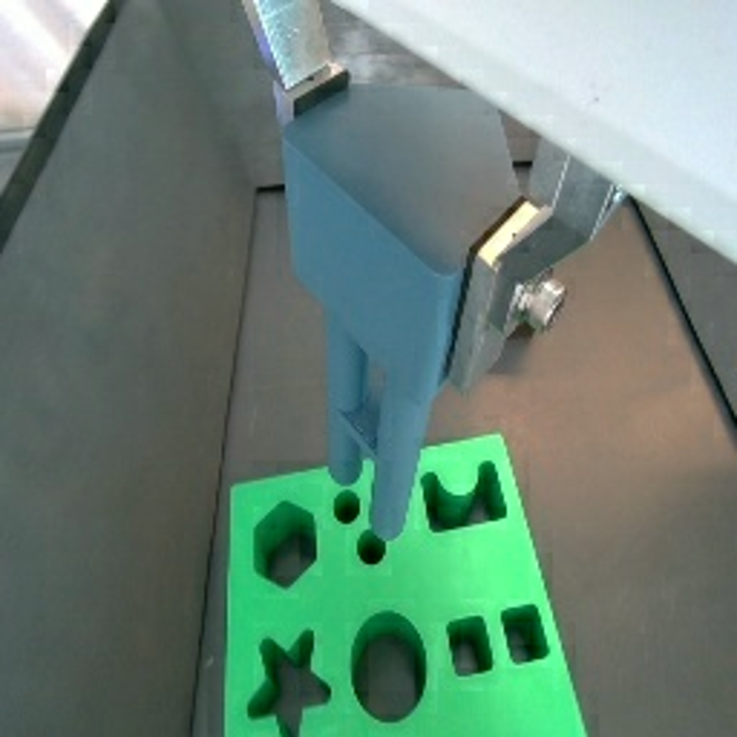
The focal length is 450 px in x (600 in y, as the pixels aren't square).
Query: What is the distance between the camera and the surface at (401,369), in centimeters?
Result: roughly 14.4 cm
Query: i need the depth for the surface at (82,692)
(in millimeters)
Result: roughly 292 mm
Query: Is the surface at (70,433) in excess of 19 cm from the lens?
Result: yes
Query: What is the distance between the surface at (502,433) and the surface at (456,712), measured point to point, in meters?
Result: roughly 0.206 m
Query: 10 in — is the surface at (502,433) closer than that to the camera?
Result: no
